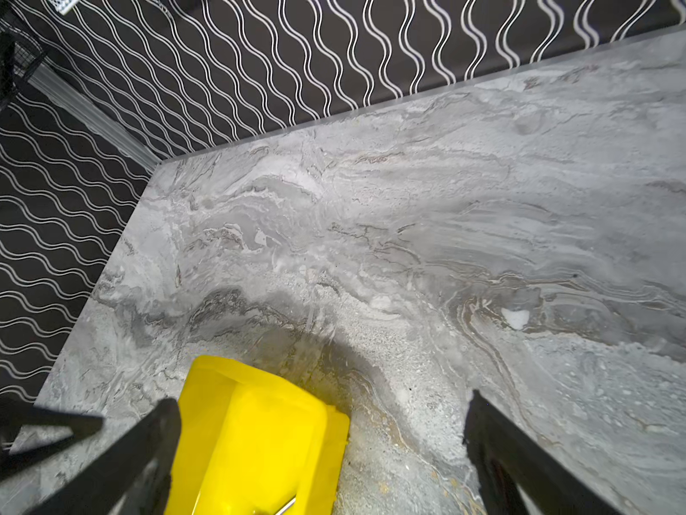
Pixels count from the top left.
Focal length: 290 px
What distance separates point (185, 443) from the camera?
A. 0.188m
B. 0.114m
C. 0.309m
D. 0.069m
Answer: C.
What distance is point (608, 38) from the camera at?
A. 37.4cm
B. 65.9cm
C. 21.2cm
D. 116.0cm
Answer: A.
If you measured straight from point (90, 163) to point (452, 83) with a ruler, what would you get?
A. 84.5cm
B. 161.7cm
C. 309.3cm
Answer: A.
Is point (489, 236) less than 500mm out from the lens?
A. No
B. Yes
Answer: B.
